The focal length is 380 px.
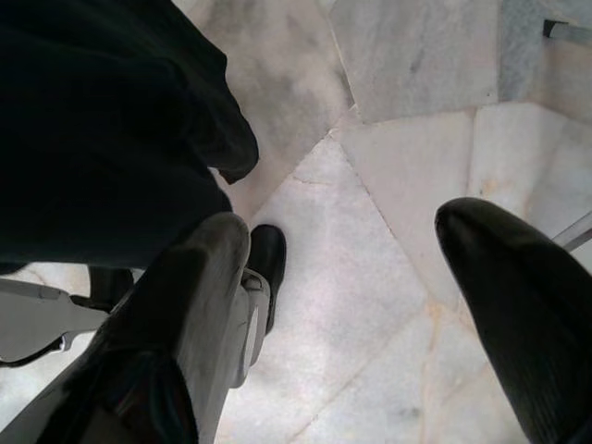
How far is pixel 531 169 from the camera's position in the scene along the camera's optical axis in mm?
635

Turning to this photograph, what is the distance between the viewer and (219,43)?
63.9 centimetres

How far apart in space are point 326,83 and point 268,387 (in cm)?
53.6

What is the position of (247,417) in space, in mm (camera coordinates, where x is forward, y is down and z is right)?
(675, 359, -88)

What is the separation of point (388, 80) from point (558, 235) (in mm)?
392

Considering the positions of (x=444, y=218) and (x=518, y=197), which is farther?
(x=518, y=197)

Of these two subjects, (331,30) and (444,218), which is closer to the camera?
(444,218)

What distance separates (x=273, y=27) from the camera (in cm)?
63.3

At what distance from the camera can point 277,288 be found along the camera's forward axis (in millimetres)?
637

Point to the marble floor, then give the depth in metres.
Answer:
(369, 277), 0.648 metres

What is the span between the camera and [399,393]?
2.169ft

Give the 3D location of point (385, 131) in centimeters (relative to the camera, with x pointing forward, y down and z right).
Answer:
(63.3, -14.4, 14.9)

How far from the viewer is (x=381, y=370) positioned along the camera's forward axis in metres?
0.658

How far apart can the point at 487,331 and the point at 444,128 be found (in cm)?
61.2

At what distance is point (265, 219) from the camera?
2.122ft

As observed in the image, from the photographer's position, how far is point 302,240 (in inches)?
25.49

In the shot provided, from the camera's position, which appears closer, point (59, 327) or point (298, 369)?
point (59, 327)

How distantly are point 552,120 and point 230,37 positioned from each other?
0.559 m
